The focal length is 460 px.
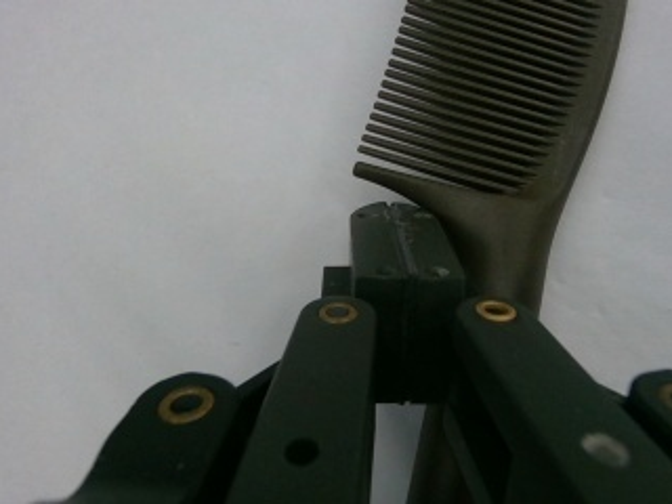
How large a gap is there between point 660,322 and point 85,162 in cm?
15.5

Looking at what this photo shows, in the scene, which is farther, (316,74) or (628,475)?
(316,74)

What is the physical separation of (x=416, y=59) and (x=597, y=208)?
0.176ft

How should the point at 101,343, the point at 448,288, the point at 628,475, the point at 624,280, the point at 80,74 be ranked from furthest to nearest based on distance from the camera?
the point at 80,74
the point at 101,343
the point at 624,280
the point at 448,288
the point at 628,475

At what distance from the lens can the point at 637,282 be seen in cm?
9.6

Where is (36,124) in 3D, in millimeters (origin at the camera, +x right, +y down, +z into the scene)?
(-92, -39, 144)

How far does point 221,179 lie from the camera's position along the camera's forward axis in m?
0.12

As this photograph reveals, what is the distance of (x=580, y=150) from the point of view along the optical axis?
9.9 centimetres

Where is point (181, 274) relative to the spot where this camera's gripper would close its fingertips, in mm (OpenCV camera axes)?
(-55, -1, 11)

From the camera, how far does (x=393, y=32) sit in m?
0.12

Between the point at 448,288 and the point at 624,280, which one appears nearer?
the point at 448,288

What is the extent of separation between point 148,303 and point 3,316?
0.151 ft

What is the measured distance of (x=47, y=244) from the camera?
0.13m

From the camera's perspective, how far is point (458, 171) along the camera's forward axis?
0.10 meters

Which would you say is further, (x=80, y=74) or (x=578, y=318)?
(x=80, y=74)

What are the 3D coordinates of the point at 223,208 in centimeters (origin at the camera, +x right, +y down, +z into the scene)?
(-3.0, -1.2, 12.3)

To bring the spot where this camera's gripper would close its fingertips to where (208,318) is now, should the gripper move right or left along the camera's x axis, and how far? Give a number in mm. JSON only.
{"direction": "left", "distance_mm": 46}

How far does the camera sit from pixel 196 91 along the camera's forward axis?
0.13m

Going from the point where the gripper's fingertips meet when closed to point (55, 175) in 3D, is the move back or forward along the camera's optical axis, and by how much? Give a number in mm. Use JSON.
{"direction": "forward", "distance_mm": 27}

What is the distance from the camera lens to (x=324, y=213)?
11.7 centimetres

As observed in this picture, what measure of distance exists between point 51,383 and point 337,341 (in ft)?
0.33

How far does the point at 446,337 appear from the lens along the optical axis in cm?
7.6

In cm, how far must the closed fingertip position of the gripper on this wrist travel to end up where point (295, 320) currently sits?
2.6

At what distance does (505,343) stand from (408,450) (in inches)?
1.90

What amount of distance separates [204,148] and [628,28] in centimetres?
11.3

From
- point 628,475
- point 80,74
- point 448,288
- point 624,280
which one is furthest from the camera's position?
point 80,74

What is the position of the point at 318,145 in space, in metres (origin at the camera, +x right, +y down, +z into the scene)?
(-0.005, -0.028, 0.121)
